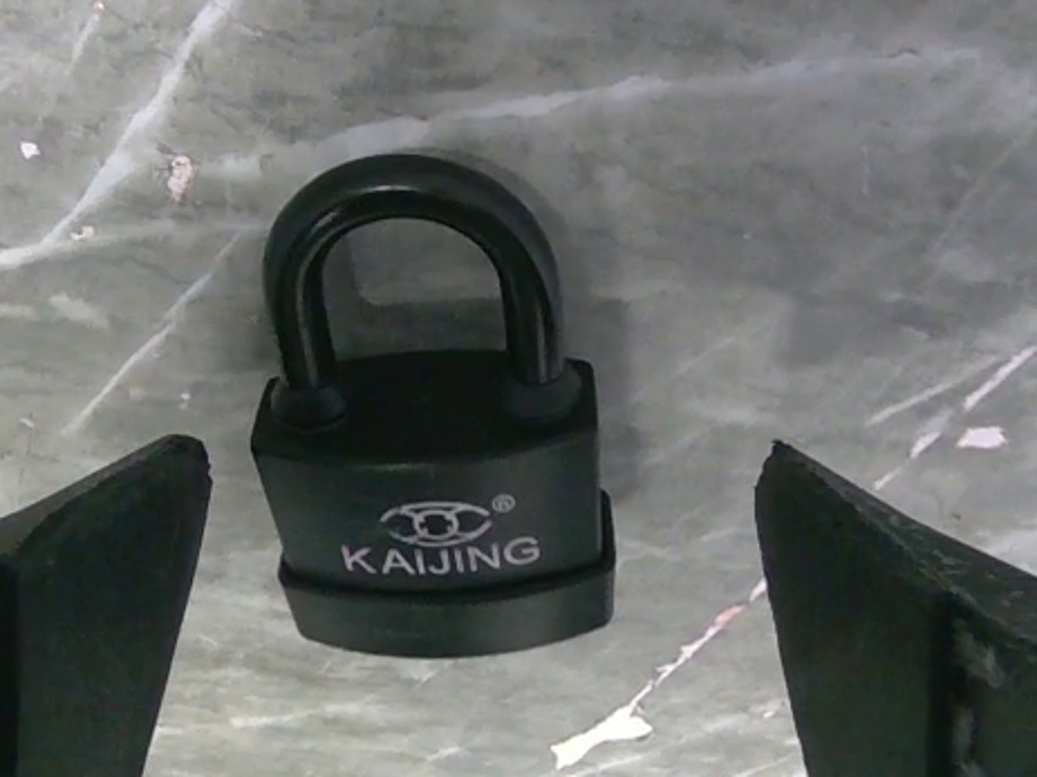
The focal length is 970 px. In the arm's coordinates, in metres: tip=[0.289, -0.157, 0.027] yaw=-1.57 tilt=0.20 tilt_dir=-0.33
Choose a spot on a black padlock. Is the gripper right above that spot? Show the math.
Black padlock: at (426, 451)
Going straight down, the gripper lands at: (479, 457)
Gap right in the image: about -0.008 m
Gap up in the image: about 0.006 m
Image right, in the arm's axes = (cos(yaw), sin(yaw)) = (cos(-1.57), sin(-1.57)) = (0.001, -1.000)
Image up, in the arm's axes = (-sin(yaw), cos(yaw)) = (1.000, 0.001)
Move = gap right * image right + gap up * image up = -0.008 * (0.001, -1.000) + 0.006 * (1.000, 0.001) = (0.006, 0.008) m
Target = tip + move = (0.289, -0.157) + (0.006, 0.008) = (0.295, -0.149) m
Length of the move = sqrt(0.006^2 + 0.008^2) = 0.010 m
Lined up (within 0.02 m)? 0.010 < 0.02, so yes
